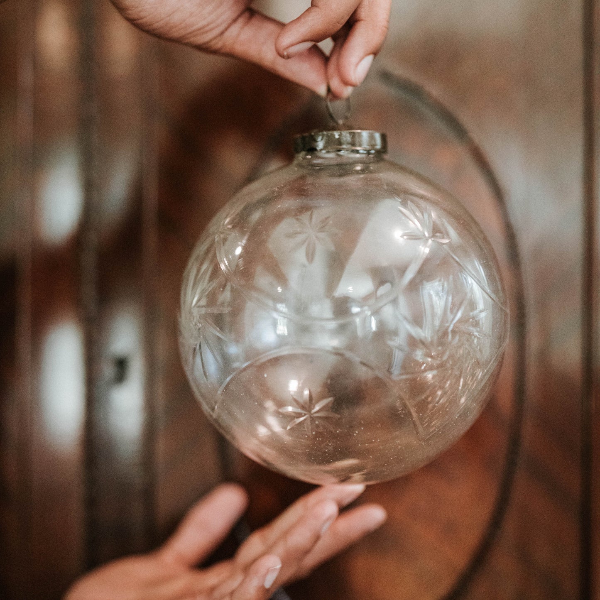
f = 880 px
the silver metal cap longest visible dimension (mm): 39
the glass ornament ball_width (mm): 133
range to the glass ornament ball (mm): 320
